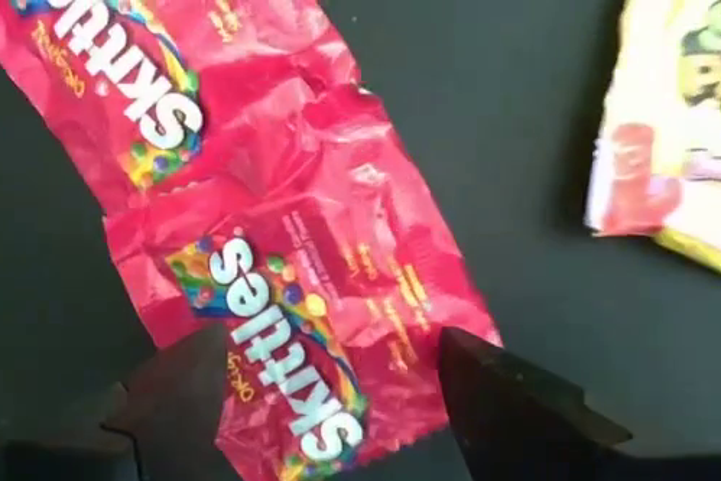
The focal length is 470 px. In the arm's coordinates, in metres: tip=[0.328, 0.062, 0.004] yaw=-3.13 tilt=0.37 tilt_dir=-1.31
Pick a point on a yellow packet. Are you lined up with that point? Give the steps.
Yellow packet: at (695, 130)
Going straight down, the gripper lands at: (341, 342)
Gap right in the image ≈ 0.079 m
Gap up in the image ≈ 0.048 m
Image right, in the arm's axes = (cos(yaw), sin(yaw)) = (cos(-3.13), sin(-3.13)) = (-1.000, -0.012)
Image up, in the arm's axes = (-sin(yaw), cos(yaw)) = (0.012, -1.000)
Move = gap right · image right + gap up · image up = 0.079 · (-1.000, -0.012) + 0.048 · (0.012, -1.000) = (-0.078, -0.049) m
New position = tip + move = (0.328, 0.062) + (-0.078, -0.049) = (0.250, 0.013) m
Distance to move = √((-0.078)² + (-0.049)²) = 0.092 m
Lined up (within 0.02 m)? 0.092 ≥ 0.02, so no
